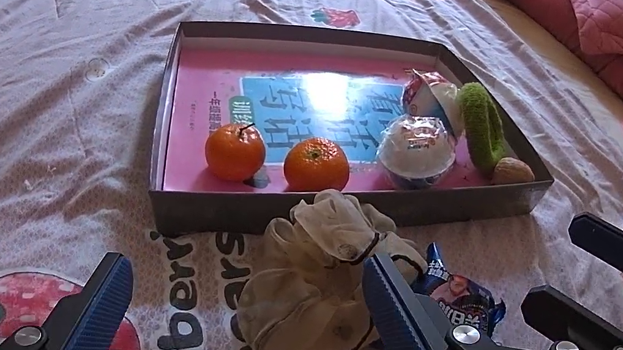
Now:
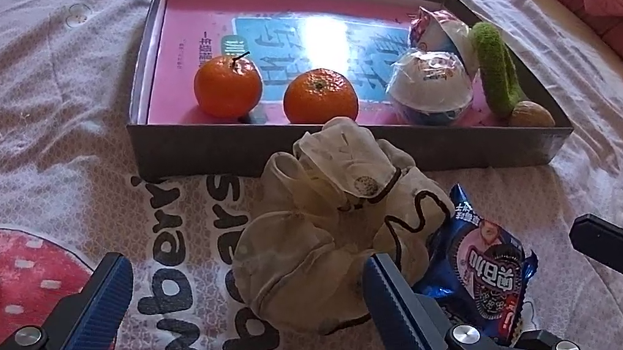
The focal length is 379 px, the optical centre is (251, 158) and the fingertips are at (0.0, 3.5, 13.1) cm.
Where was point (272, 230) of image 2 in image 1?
[269, 284]
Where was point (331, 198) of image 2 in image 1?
[319, 258]
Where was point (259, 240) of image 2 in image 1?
[259, 291]
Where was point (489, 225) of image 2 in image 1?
[458, 279]
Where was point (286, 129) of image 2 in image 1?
[284, 196]
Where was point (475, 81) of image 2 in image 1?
[460, 141]
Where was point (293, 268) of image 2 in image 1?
[286, 316]
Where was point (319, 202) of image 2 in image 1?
[309, 261]
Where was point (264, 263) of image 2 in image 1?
[262, 311]
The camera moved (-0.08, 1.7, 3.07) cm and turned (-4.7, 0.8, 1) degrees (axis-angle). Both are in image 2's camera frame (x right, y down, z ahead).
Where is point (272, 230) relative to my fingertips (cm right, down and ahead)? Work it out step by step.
In image 1: (269, 284)
Lens distortion: too large to triangulate
Estimated depth ≈ 14.4 cm
Right of the camera = (x − centre x) × depth ÷ focal length = (272 − 251) × 14.4 ÷ 379 = 0.8 cm
Down from the camera = (y − centre y) × depth ÷ focal length = (230 − 158) × 14.4 ÷ 379 = 2.7 cm
Offset = (right, down, depth) − fingertips = (0.8, 2.7, 14.4) − (0.0, 3.5, 13.1) = (0.8, -0.8, 1.3) cm
Would the fingertips close on that exact spot? maybe
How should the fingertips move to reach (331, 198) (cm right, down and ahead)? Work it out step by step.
In image 1: (319, 258)
Lens distortion: too large to triangulate
Estimated depth ≈ 14.0 cm
Right of the camera = (x − centre x) × depth ÷ focal length = (331 − 251) × 14.0 ÷ 379 = 3.0 cm
Down from the camera = (y − centre y) × depth ÷ focal length = (198 − 158) × 14.0 ÷ 379 = 1.5 cm
Offset = (right, down, depth) − fingertips = (3.0, 1.5, 14.0) − (0.0, 3.5, 13.1) = (3.0, -2.0, 0.9) cm
Would the fingertips close on that exact spot? maybe
